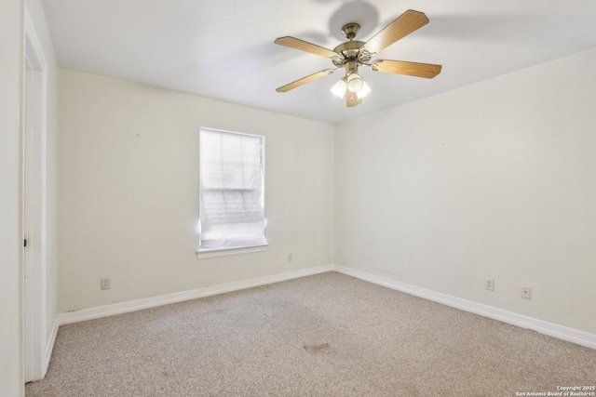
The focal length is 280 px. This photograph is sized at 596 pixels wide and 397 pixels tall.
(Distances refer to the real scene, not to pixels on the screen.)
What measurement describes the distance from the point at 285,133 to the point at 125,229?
2.44 m

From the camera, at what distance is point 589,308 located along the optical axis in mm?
2354

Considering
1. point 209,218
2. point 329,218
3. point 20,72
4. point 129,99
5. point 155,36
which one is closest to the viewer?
point 20,72

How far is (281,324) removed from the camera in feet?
8.86

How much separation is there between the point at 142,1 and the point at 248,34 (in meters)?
0.69

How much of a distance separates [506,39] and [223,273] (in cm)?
369

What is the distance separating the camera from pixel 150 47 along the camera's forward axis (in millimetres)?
2338

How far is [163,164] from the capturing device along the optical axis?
10.6ft

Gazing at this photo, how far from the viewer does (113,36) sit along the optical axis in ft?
7.15

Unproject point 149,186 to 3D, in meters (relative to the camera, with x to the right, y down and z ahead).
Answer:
(-1.65, -0.13, 3.16)

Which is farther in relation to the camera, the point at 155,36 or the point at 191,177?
the point at 191,177

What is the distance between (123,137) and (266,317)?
241 cm

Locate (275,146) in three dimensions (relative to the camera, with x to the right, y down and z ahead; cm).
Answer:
(-33, -76, 414)

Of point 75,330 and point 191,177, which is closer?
point 75,330

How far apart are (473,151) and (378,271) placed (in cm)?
197

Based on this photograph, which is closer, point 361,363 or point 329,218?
point 361,363

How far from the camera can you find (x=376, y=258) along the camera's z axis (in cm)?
405

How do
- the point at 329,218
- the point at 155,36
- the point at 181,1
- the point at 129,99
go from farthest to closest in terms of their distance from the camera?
the point at 329,218, the point at 129,99, the point at 155,36, the point at 181,1

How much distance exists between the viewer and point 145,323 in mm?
2725

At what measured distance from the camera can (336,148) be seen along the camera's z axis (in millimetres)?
4734

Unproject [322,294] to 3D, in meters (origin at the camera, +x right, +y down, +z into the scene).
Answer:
(0.31, 1.20, 3.56)

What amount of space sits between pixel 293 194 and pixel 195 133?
1650mm

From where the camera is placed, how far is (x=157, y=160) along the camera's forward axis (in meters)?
3.21
